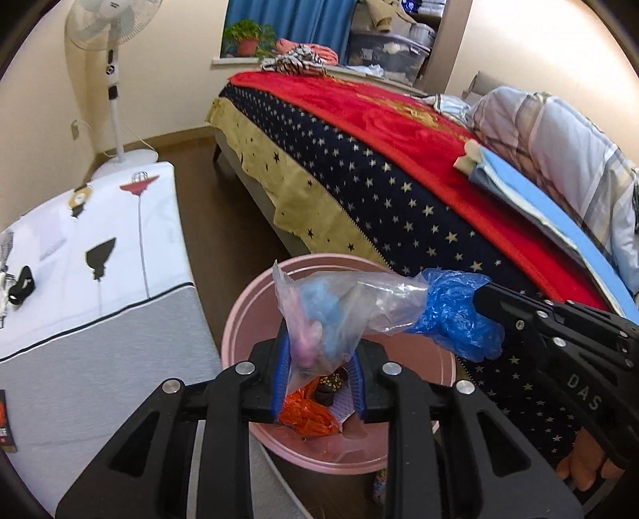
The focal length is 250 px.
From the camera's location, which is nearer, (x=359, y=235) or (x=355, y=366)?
(x=355, y=366)

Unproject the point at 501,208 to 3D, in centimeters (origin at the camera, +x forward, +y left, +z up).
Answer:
(23.0, -21.6, 6.3)

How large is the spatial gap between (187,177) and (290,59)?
2.290ft

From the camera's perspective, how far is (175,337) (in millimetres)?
195

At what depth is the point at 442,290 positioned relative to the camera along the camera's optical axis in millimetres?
145

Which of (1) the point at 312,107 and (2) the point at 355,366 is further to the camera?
(1) the point at 312,107

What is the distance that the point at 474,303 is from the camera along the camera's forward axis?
0.128 m

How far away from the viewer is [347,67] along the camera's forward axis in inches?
59.91

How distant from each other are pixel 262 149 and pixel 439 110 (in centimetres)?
87.6

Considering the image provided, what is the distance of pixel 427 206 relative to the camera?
0.252 meters

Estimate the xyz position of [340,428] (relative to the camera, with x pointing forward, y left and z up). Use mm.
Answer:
(346, -33, -284)

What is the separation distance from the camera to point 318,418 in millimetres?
349

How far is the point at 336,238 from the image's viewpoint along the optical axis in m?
0.389

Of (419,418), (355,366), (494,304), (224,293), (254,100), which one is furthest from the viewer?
(224,293)

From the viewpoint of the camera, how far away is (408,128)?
1.182 feet

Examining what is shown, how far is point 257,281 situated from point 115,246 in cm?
20.7

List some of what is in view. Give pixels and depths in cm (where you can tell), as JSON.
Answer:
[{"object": "orange wrapper", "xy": [308, 415], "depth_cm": 35.3}, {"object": "bed", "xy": [399, 168], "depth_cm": 27.8}, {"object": "white cloth-covered desk", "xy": [120, 240], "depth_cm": 24.9}, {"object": "clear plastic bag", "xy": [340, 308]}, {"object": "pink bin", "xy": [240, 319], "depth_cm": 23.5}]

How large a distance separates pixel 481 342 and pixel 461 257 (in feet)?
0.446
